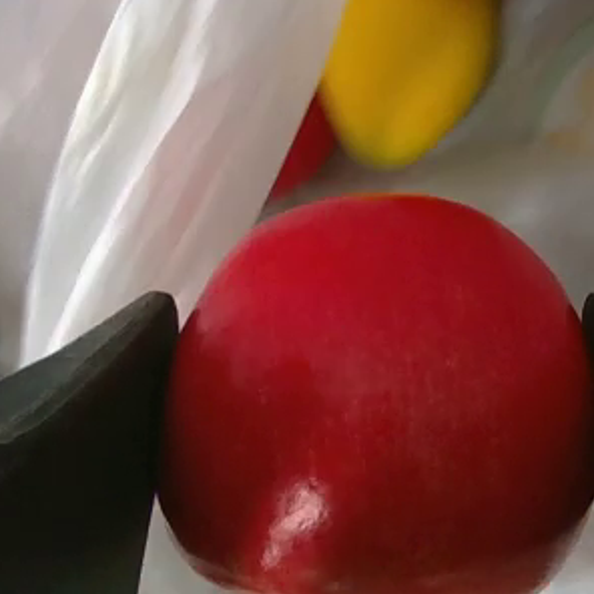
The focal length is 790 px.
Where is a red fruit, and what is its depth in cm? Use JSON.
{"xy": [376, 398], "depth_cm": 10.5}
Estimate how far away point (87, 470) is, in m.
0.096
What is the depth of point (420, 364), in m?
0.108
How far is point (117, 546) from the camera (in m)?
0.107
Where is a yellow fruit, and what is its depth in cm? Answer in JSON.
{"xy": [402, 37], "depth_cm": 22.4}
